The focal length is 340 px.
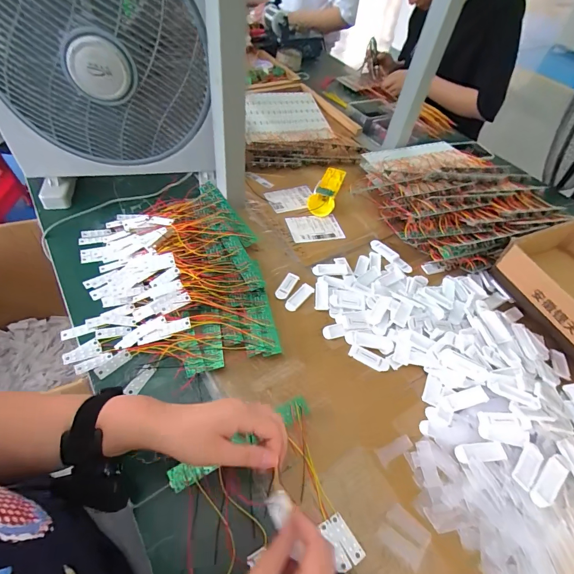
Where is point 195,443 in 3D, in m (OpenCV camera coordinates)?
(-0.084, 0.145, 0.317)

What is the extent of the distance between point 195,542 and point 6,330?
3.890 ft

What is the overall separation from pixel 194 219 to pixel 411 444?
47.7 cm

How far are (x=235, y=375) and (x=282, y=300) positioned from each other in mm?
141

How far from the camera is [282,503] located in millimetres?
328

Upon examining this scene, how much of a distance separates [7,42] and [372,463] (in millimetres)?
736

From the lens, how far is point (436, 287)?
58.5 centimetres

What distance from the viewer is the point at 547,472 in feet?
1.298

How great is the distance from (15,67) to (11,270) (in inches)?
27.29

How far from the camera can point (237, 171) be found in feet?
2.517

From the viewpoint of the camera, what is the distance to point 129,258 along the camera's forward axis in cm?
57.2

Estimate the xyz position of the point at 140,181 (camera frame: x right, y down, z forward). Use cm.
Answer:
(-29.0, -20.9, 67.9)

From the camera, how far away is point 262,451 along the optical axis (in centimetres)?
33.1

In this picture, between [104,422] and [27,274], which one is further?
[27,274]

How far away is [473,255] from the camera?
0.620 meters

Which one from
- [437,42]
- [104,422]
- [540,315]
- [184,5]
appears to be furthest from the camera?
[437,42]

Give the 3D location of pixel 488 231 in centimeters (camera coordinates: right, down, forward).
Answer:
(36.1, -10.0, 61.7)

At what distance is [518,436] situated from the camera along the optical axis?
42.4cm

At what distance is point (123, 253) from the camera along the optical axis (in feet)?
1.906

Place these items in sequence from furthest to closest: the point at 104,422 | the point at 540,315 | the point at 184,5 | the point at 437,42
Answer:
the point at 437,42
the point at 540,315
the point at 184,5
the point at 104,422

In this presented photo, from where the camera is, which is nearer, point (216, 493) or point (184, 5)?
point (216, 493)

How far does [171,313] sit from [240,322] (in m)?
0.100

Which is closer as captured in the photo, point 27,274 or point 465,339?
point 465,339
